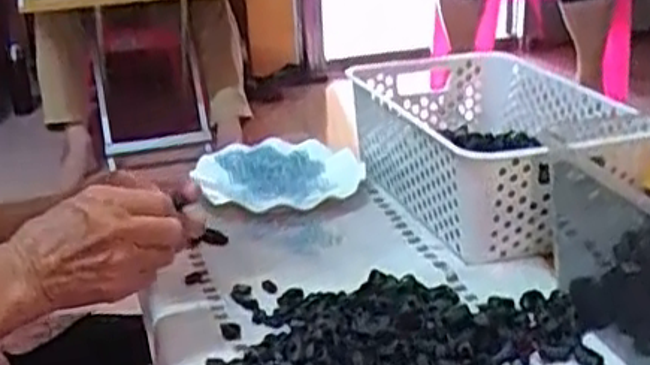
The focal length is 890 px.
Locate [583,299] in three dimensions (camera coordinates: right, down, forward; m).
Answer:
(0.203, 0.092, 0.711)

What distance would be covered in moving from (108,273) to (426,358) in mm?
232

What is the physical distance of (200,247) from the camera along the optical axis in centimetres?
80.0

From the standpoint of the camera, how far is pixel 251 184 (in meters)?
0.952

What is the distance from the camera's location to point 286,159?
0.954 meters

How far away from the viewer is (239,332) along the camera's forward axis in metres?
0.700

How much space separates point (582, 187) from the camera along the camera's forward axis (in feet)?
2.191

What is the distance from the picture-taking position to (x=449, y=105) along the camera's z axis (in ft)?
3.453

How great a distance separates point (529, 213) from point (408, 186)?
135mm

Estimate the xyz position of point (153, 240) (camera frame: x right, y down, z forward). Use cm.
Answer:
(-12.1, 4.1, 62.7)

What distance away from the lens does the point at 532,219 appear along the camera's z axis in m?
0.772

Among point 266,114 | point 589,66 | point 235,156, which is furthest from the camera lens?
point 266,114

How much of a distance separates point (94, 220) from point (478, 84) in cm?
56.3

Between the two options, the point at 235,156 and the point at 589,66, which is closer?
the point at 235,156

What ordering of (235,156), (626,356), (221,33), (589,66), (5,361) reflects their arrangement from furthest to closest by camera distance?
1. (589,66)
2. (221,33)
3. (235,156)
4. (5,361)
5. (626,356)

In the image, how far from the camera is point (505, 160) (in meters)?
0.738

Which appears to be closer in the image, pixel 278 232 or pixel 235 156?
pixel 278 232

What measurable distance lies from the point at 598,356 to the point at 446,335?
0.372 feet

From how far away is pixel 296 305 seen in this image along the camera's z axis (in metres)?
0.714

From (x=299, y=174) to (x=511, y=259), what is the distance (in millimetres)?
263

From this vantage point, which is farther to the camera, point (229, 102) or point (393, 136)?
point (229, 102)

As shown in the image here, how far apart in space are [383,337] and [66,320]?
0.396 m

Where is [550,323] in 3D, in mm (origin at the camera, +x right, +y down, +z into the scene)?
(172, 108, 690)
